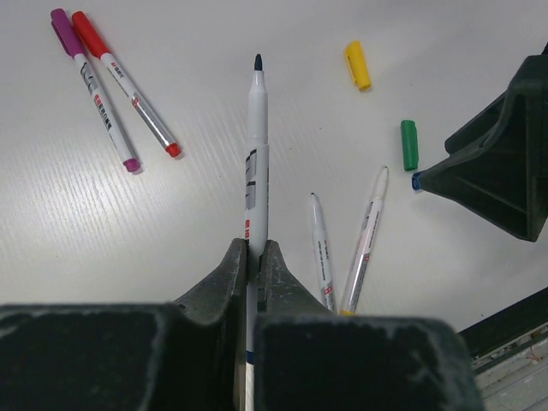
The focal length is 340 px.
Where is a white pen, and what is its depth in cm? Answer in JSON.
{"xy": [255, 229], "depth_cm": 13.7}
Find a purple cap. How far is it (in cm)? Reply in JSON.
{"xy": [62, 25], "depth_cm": 26.4}
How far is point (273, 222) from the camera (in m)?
0.269
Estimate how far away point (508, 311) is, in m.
0.280
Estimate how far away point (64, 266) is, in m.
0.250
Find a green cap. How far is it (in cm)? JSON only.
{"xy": [409, 145], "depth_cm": 28.0}
